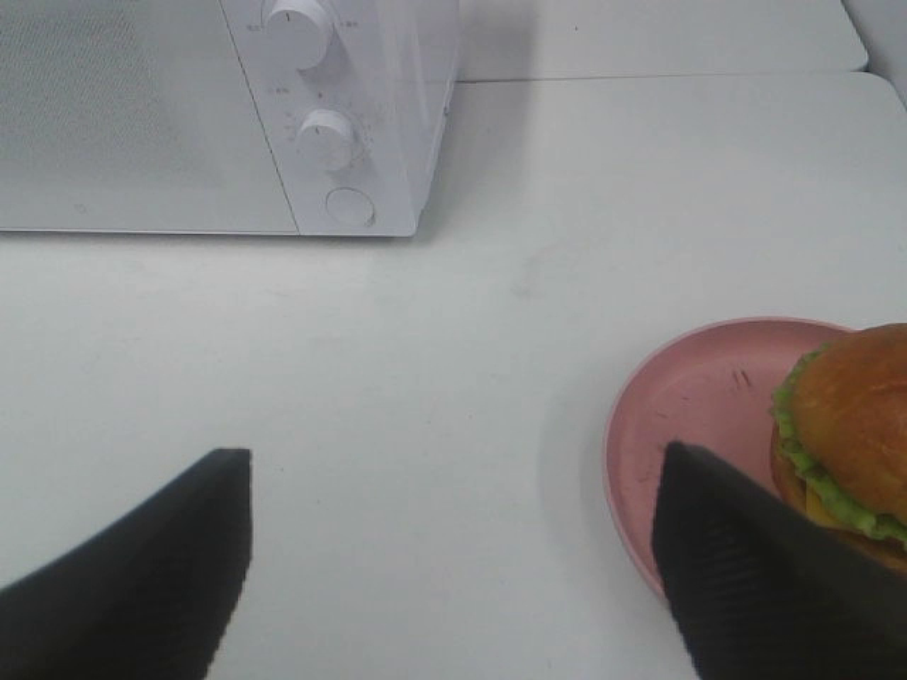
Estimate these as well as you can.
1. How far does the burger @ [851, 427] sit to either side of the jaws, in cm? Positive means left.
-17.6
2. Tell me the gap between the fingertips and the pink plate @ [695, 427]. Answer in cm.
32.6
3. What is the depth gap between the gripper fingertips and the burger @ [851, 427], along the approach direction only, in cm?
16.7
